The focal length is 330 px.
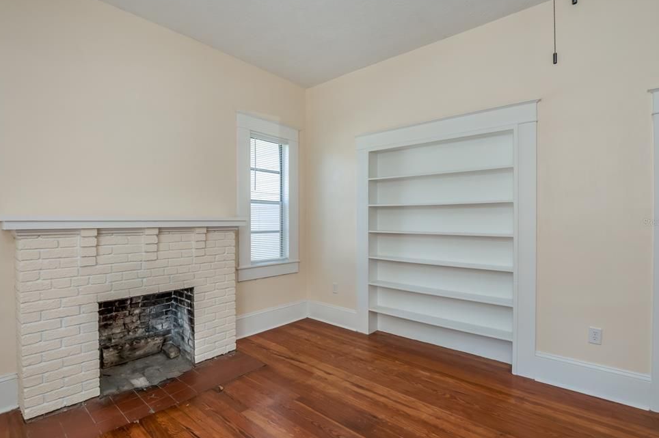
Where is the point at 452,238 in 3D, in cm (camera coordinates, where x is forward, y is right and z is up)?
(331, 125, -20)

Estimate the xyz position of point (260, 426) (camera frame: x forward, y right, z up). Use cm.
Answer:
(210, -45, -133)

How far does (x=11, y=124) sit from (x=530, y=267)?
4.01 m

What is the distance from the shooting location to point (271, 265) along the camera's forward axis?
3945mm

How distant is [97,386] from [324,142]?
3291mm

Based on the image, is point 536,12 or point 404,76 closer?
point 536,12

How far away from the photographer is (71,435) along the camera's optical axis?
200 centimetres

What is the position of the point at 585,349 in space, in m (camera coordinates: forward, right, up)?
(2.45, 1.93, -0.99)

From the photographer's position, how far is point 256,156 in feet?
12.6

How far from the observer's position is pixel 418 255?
3.55 metres

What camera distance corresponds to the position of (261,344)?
135 inches

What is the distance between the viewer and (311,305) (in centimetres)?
435

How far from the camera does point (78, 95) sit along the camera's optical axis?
2565mm

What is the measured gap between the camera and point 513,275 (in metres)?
2.87

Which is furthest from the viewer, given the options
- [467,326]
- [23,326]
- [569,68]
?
[467,326]

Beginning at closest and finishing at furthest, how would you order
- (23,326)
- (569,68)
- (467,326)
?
(23,326) < (569,68) < (467,326)

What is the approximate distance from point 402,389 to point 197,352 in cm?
182

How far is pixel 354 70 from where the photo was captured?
152 inches

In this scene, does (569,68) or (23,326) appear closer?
(23,326)

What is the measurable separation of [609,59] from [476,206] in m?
1.44

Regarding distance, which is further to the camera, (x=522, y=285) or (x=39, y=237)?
(x=522, y=285)

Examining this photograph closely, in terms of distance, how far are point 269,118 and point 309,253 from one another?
1775 millimetres

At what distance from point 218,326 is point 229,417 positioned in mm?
1068
